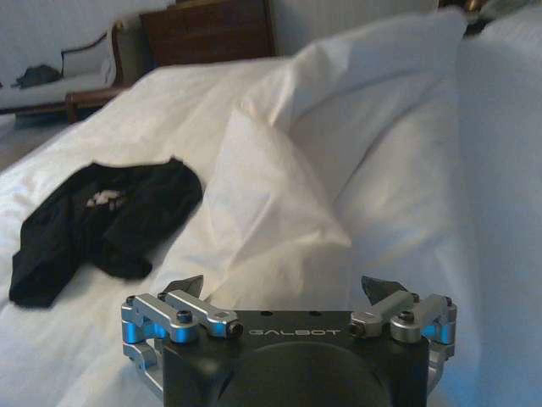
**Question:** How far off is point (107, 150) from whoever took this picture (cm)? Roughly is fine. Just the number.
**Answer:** 90

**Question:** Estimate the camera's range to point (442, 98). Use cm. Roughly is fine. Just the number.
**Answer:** 66

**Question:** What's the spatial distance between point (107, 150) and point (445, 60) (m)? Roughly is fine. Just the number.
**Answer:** 0.93

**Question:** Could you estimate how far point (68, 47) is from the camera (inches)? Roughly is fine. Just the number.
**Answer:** 140

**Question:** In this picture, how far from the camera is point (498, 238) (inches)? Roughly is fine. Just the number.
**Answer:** 19

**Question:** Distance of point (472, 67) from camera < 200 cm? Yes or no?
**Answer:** Yes.

